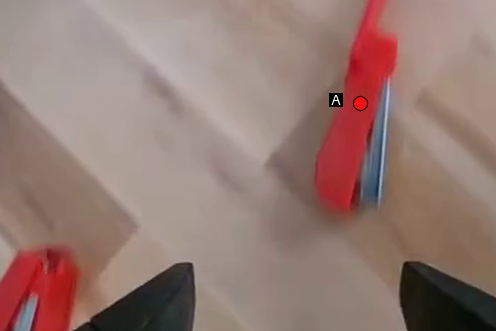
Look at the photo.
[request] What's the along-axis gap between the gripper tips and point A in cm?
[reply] Roughly 3.4 centimeters
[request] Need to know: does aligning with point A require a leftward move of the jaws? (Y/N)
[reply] N
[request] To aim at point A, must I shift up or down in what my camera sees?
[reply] Up
